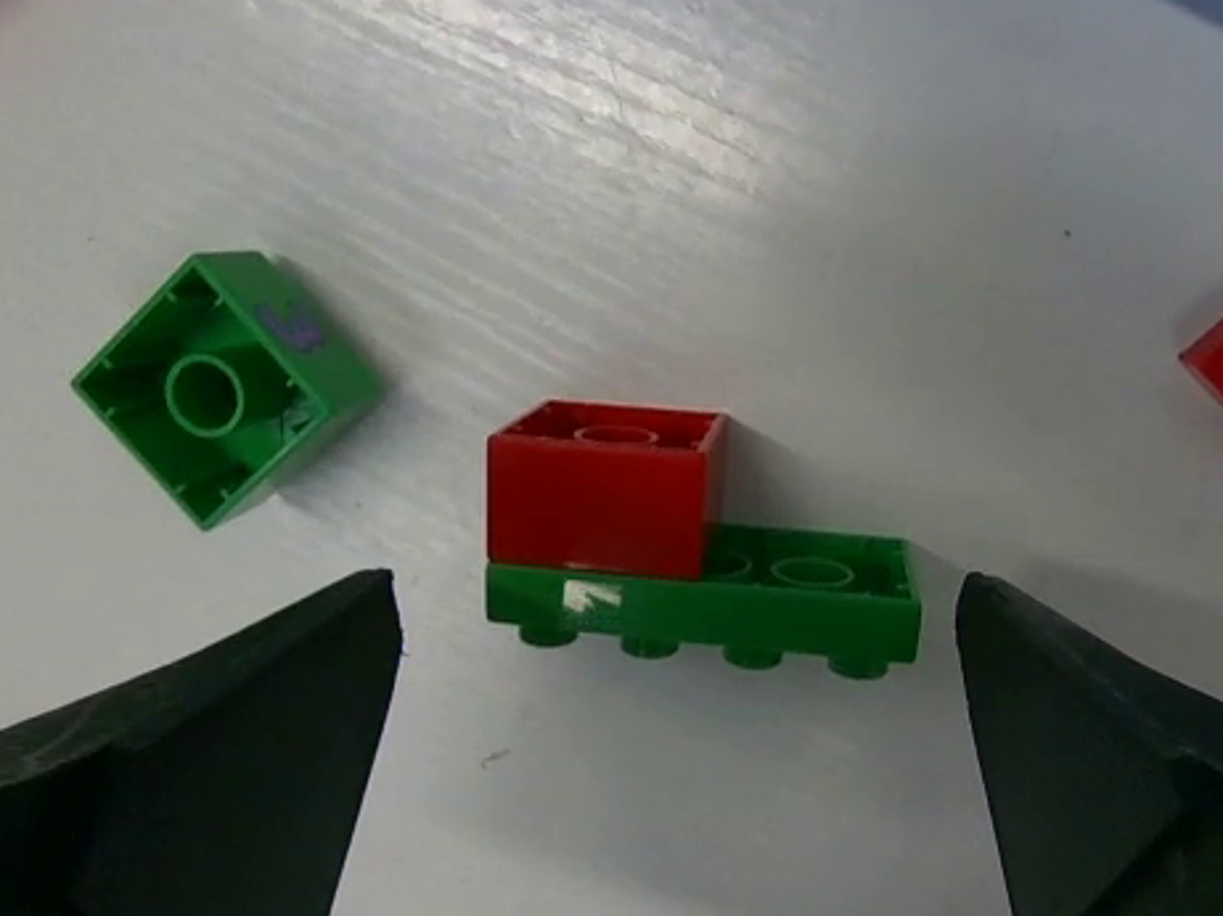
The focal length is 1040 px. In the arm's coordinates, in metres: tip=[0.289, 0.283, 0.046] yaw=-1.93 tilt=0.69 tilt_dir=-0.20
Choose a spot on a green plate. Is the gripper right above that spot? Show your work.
Green plate: at (750, 612)
Going straight down, the gripper lands at: (674, 597)
Gap right in the image ≈ 0.010 m
Gap up in the image ≈ -0.002 m
Image right, in the arm's axes = (cos(yaw), sin(yaw)) = (cos(-1.93), sin(-1.93)) = (-0.352, -0.936)
Image up, in the arm's axes = (-sin(yaw), cos(yaw)) = (0.936, -0.352)
Move = gap right × image right + gap up × image up = 0.010 × (-0.352, -0.936) + (-0.002) × (0.936, -0.352) = (-0.005, -0.009) m
Goal = tip + move = (0.289, 0.283) + (-0.005, -0.009) = (0.284, 0.274) m
Length of the move = √((-0.005)² + (-0.009)²) = 0.010 m
Lined up (within 0.02 m)? 0.010 < 0.02, so yes
